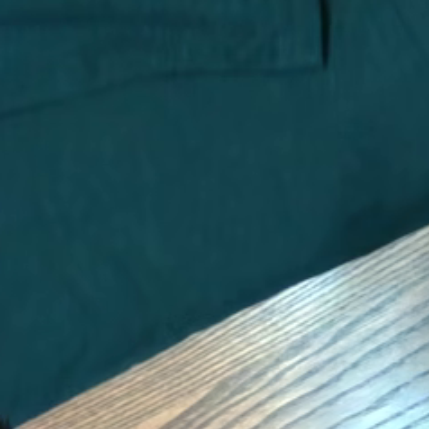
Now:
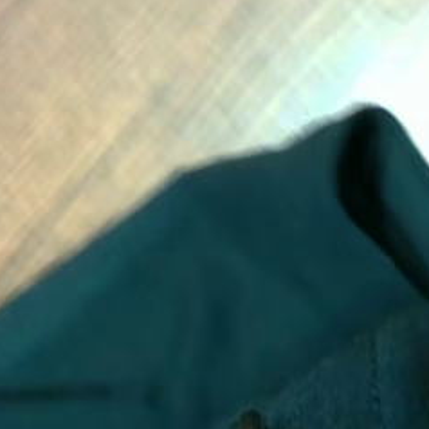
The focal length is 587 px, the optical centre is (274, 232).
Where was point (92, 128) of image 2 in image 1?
out of view
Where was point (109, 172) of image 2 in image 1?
out of view
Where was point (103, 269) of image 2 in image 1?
out of view
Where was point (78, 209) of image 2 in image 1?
out of view
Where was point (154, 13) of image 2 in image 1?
out of view
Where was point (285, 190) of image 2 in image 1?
out of view
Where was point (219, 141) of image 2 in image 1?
out of view
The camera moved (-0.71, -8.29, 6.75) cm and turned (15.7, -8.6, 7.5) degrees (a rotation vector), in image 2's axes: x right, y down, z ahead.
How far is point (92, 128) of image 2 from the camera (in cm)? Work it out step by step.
Match in image 1: out of view, so can't triangulate
Depth by eye: about 25.3 cm
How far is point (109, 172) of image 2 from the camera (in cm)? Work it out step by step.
Match in image 1: out of view, so can't triangulate
Depth by eye: about 24.9 cm
